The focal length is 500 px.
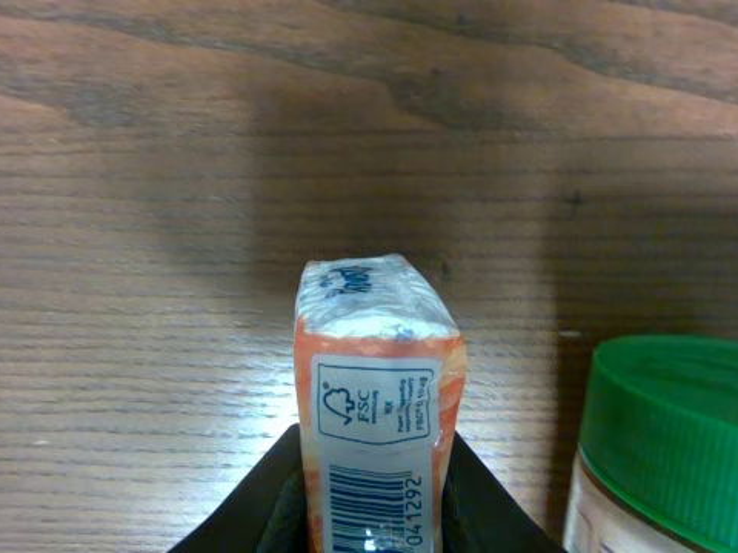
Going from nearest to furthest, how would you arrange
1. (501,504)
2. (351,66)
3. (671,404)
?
(501,504) → (671,404) → (351,66)

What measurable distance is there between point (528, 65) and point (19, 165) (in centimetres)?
12.7

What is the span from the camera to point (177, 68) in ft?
0.388

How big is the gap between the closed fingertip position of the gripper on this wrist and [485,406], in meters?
0.052

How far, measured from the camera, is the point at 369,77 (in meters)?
0.120

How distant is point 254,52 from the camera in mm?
118

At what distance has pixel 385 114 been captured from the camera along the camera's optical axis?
122mm

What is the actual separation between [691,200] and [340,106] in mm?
93

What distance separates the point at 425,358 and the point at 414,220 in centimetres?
6.2

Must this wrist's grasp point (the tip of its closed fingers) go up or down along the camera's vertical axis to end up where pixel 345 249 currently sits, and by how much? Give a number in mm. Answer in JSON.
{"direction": "up", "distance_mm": 41}

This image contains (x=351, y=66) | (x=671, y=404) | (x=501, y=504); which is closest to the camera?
(x=501, y=504)

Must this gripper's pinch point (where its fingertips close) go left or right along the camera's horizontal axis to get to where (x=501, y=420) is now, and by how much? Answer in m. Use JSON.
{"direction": "right", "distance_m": 0.038}

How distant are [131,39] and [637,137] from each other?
0.126m

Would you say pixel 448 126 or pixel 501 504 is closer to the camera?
pixel 501 504

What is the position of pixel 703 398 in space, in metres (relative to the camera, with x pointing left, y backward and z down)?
(-0.060, -0.090, 0.022)

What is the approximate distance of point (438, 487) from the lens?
0.074 m

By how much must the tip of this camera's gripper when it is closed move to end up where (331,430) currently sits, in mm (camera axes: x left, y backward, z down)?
(4, 24, -12)

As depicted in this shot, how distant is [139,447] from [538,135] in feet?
0.435

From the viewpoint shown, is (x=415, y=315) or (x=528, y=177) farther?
(x=528, y=177)

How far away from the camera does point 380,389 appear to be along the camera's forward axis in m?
0.070

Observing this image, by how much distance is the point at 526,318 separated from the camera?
0.132m

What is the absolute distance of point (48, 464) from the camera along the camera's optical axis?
0.134 meters

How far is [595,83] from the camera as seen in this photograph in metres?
0.123

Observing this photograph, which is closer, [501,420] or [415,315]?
[415,315]

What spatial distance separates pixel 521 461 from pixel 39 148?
14.9cm

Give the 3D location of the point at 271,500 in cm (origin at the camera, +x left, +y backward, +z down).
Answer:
(1.3, -6.8, 3.1)

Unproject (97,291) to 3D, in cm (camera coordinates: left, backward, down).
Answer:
(6.9, -12.6, 0.4)
